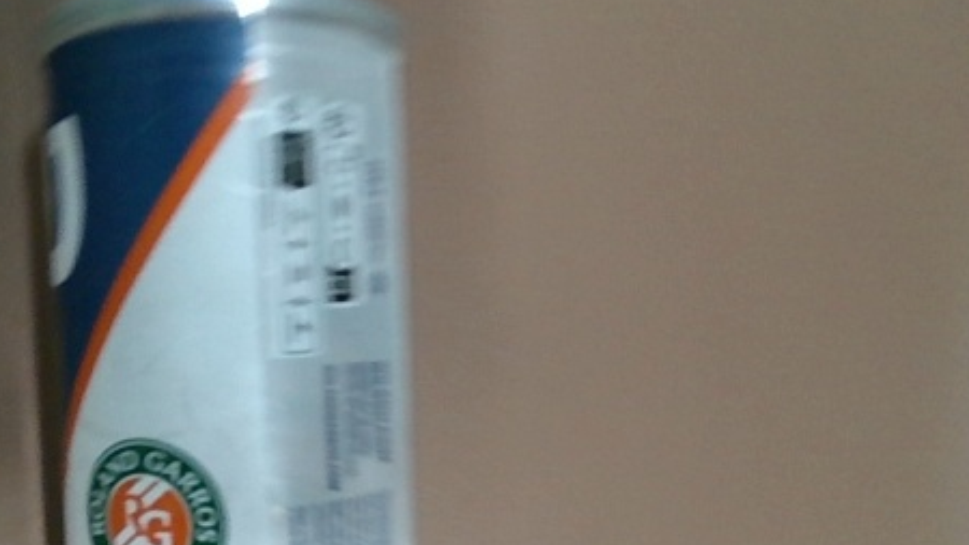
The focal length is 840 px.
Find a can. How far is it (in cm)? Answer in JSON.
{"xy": [227, 192], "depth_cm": 14.7}
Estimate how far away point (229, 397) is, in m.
0.147
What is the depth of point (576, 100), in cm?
24.6
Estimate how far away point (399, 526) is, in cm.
17.5
